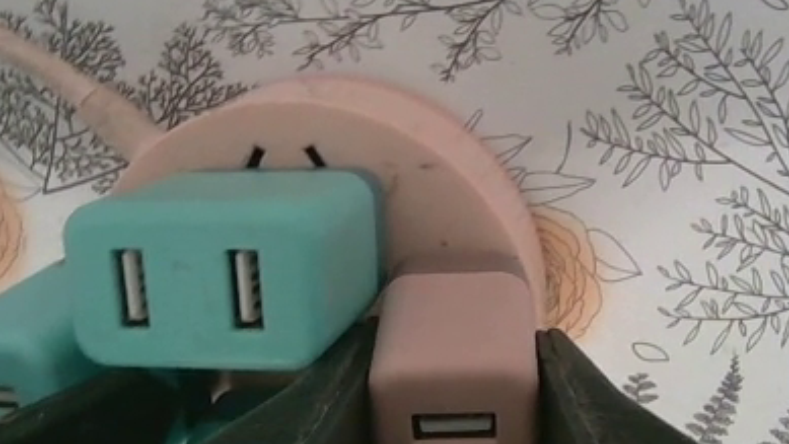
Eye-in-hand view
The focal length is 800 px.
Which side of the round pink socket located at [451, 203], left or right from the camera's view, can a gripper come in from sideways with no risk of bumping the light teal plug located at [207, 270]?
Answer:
Right.
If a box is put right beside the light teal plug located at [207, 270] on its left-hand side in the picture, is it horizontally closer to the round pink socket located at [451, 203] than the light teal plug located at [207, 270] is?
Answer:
No.
